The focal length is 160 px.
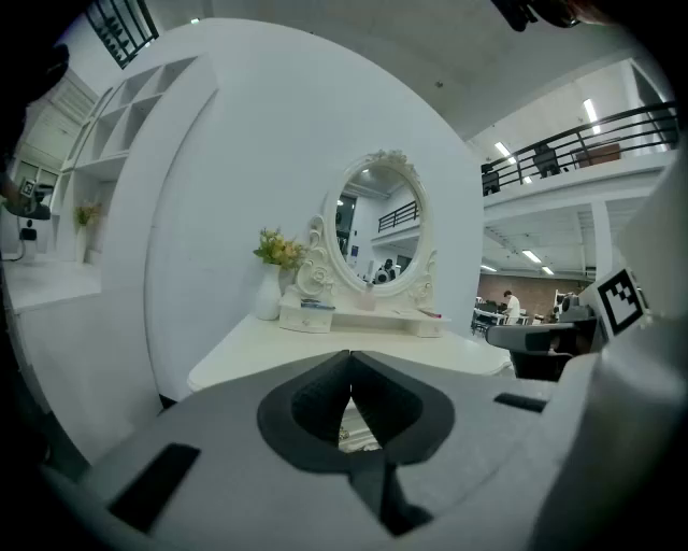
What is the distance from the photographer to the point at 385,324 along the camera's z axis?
26.78 inches

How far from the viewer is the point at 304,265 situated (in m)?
0.607

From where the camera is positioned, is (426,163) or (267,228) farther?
(426,163)

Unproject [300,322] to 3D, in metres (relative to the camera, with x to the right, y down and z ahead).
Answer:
(-0.143, 0.154, 0.496)

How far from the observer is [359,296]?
0.667m

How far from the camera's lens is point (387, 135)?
691mm

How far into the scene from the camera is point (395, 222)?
0.746 meters

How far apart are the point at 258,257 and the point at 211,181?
1.364ft

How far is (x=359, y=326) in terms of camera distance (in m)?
0.648

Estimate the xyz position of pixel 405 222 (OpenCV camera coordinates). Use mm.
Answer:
(302, -259, 762)

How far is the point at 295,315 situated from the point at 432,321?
0.545 metres

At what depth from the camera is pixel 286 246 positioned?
1.701 feet

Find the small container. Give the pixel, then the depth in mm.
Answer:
(368, 299), 604 mm

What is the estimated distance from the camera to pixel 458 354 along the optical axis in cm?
48.0

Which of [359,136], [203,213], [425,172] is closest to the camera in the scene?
[203,213]

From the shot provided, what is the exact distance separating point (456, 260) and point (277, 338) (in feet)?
3.159

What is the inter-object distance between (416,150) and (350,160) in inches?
16.58

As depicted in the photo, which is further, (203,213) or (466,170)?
(466,170)
